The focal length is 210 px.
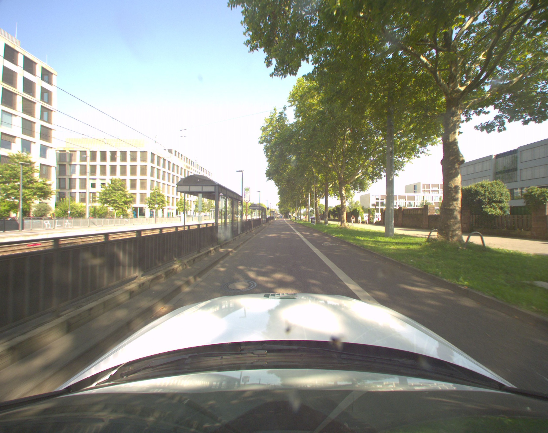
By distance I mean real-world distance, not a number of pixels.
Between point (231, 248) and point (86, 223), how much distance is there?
1818cm

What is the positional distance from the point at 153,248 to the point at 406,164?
29628 millimetres

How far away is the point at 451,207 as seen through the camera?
8.34 metres

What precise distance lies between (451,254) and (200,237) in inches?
340

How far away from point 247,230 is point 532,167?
194 ft

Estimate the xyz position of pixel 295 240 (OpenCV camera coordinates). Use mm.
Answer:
(1096, 1537, 12899)

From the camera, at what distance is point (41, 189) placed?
23.3m

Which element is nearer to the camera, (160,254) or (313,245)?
(160,254)

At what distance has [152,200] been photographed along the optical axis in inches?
1868

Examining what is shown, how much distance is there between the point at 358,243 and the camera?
9923 millimetres

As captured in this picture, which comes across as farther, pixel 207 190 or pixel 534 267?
pixel 207 190

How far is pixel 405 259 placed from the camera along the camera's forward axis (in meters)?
6.35

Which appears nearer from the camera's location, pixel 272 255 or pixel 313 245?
pixel 272 255

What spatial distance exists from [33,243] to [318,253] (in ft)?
49.7

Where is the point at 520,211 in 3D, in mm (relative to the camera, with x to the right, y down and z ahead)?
(18804, -301, 15912)

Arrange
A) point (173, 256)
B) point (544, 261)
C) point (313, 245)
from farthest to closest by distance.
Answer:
point (313, 245) → point (544, 261) → point (173, 256)

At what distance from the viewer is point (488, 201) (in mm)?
15436

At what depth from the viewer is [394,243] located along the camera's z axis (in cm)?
974

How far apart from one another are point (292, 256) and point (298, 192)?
140ft

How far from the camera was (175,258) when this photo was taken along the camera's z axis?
5.25 m

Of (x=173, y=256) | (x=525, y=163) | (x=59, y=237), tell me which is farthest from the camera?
(x=525, y=163)

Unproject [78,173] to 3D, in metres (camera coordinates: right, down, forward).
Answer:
(-53.88, -11.07, 55.57)

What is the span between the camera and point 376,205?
116ft
